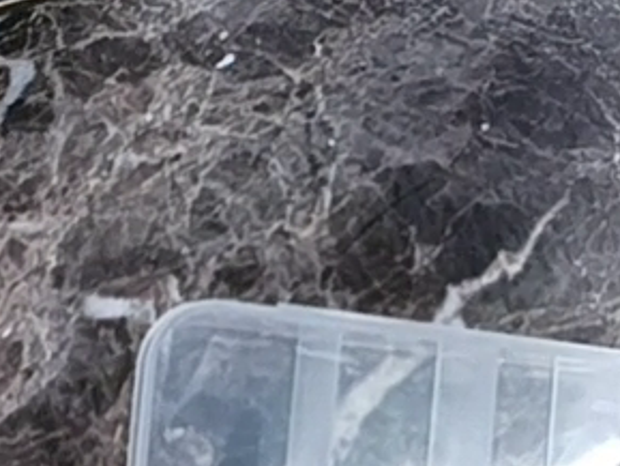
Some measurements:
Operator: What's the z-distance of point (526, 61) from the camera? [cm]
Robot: 14.4
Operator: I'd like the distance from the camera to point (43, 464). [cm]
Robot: 10.3
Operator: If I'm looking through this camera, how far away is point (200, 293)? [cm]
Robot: 11.6
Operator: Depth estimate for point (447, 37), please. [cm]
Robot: 13.9
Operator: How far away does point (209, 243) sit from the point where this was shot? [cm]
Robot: 11.8
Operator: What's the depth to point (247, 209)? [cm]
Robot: 12.1
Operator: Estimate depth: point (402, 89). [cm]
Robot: 13.4
